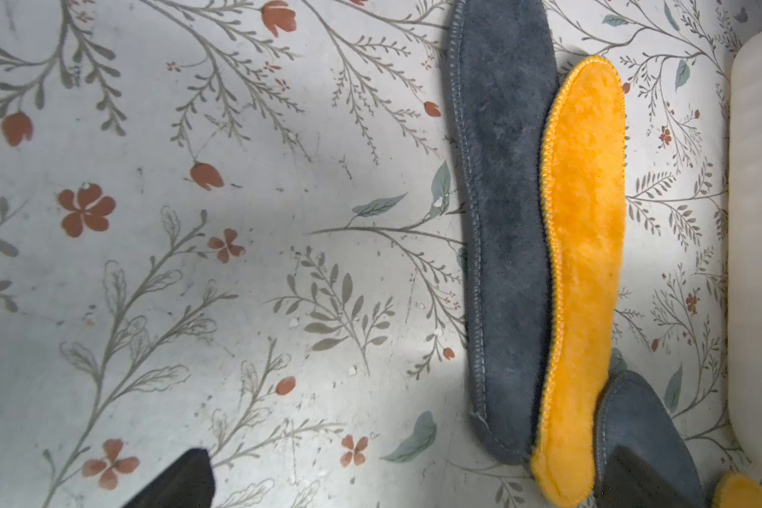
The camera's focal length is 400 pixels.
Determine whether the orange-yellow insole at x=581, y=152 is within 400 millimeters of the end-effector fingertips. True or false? true
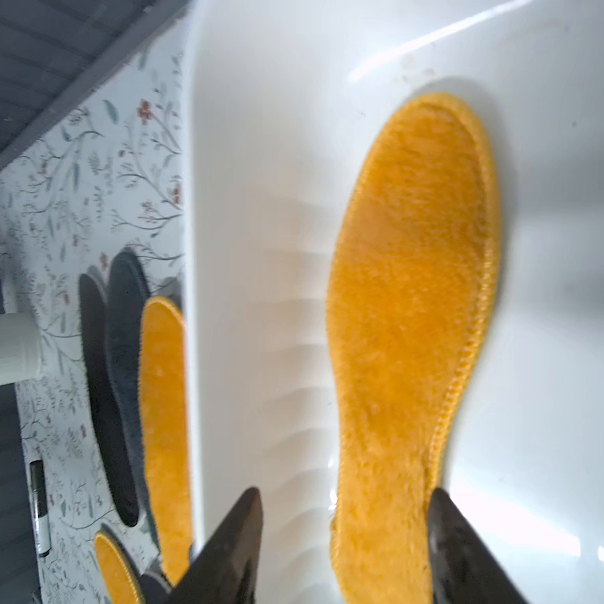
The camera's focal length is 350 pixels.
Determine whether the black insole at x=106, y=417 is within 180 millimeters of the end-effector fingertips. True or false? false
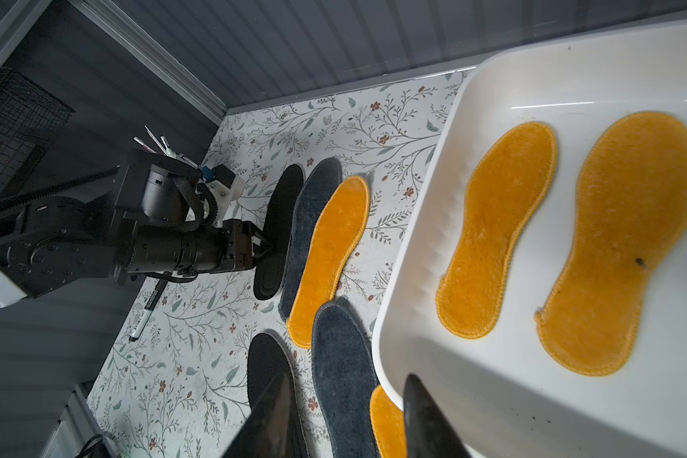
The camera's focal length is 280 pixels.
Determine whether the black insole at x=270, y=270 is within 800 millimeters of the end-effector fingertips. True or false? true
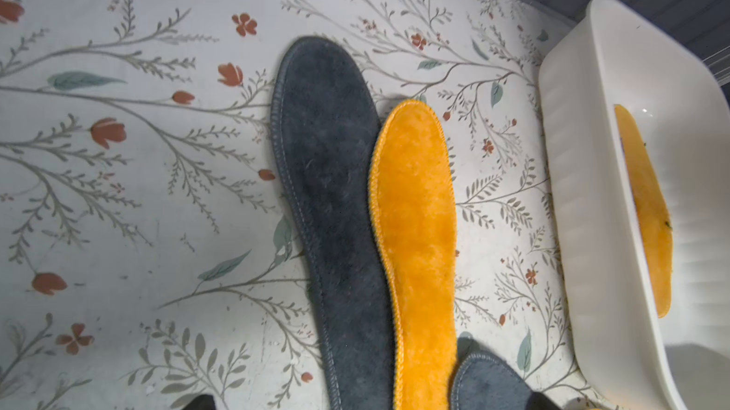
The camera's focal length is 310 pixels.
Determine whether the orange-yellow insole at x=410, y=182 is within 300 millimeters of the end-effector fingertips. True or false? true
